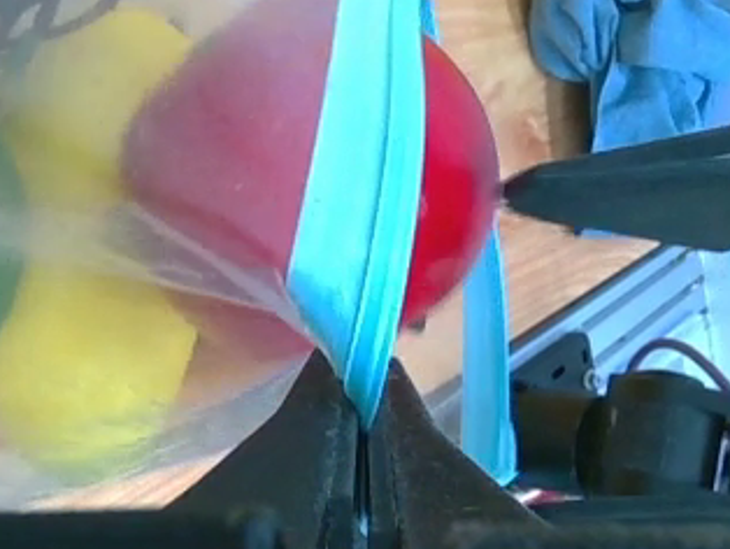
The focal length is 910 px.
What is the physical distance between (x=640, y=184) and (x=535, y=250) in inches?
17.50

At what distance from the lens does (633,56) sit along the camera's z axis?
1.892 feet

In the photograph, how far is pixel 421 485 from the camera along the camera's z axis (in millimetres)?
90

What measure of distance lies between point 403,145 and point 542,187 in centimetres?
4.0

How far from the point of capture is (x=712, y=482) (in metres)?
0.465

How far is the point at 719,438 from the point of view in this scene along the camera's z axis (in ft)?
1.537

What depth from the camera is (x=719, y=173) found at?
16.0cm

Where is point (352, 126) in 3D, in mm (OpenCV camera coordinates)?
(-2, -22, 136)

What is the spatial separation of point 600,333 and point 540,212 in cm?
51.5

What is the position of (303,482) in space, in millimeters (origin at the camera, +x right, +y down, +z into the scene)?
(-6, 20, 89)

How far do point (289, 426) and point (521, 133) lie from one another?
0.507 meters

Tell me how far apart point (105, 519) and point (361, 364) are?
0.294ft

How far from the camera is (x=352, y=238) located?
13.1cm

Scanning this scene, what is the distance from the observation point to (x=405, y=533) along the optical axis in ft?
0.248

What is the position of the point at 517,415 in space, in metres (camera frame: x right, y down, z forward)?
(0.092, 0.085, 0.549)

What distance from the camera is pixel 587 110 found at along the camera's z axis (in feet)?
2.110

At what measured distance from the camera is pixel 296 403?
0.378 ft
